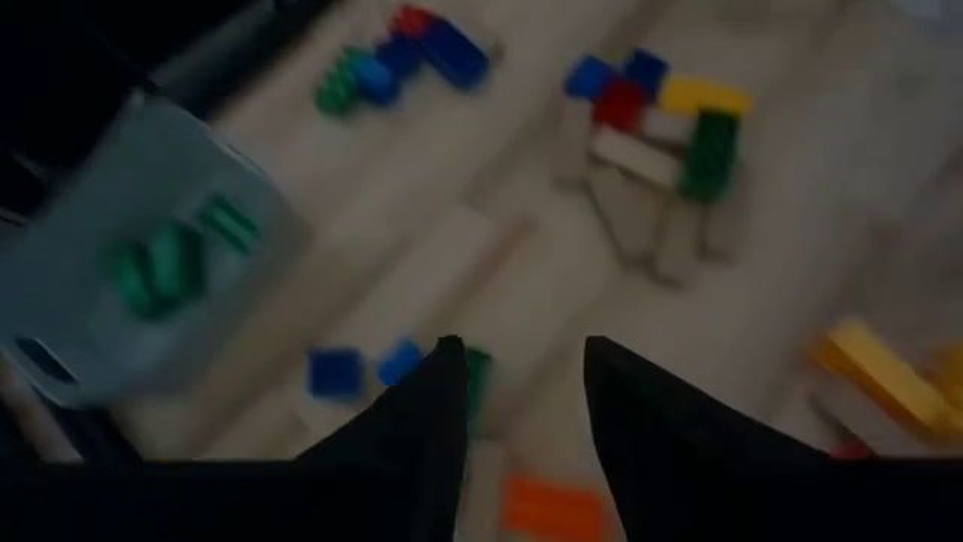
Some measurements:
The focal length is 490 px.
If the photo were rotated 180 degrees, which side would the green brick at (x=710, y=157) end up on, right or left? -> Left
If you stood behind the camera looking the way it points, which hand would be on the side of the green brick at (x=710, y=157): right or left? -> Right
